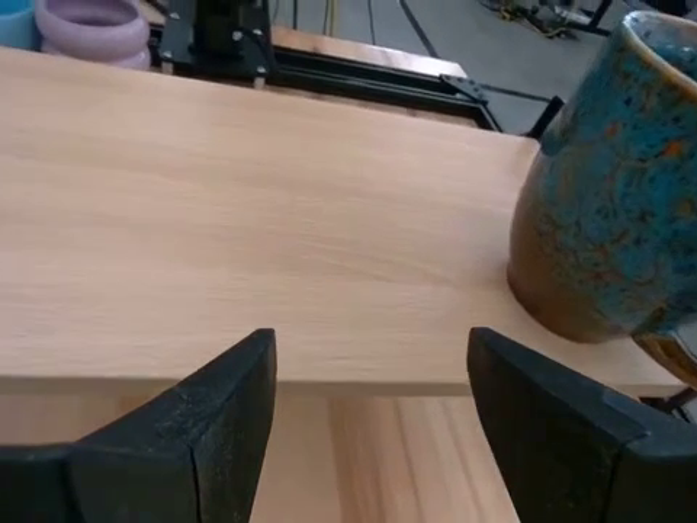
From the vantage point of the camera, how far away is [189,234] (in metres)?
0.197

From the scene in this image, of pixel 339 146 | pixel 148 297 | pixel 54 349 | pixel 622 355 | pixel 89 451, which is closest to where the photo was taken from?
pixel 89 451

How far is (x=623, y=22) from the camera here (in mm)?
158

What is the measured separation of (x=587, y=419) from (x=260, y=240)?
162 mm

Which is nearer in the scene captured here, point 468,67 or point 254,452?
point 254,452

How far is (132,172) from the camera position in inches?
8.32

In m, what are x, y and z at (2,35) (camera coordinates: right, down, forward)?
(-0.275, -0.179, 0.360)

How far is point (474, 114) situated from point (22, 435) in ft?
2.032

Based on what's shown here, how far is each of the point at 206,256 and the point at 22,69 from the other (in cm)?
15.6

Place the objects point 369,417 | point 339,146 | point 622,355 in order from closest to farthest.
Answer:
point 622,355
point 339,146
point 369,417

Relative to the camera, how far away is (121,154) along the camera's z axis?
21.7 cm

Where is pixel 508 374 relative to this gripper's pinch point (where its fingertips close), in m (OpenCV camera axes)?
(0.022, 0.002, -0.023)

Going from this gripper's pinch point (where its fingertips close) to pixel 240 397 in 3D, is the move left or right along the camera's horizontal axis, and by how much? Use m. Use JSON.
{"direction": "left", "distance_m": 0.024}

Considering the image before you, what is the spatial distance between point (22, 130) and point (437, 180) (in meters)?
0.216

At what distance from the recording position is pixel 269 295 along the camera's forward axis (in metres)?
0.188

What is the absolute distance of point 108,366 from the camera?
0.150 m

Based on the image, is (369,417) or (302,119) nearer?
(302,119)

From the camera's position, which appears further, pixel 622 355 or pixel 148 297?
pixel 622 355

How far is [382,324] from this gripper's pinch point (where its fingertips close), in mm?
87

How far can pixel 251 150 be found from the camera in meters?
0.248

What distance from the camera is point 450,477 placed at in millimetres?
305

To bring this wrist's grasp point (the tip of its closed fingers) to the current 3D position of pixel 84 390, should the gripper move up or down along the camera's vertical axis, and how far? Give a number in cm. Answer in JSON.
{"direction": "down", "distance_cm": 2.3}

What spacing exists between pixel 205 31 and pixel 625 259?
53.6cm

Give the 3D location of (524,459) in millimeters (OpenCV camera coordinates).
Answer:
(30, 34, 82)

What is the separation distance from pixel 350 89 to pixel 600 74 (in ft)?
1.585

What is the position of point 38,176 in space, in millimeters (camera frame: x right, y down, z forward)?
(-132, -36, 194)

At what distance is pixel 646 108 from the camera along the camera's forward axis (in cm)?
14.1
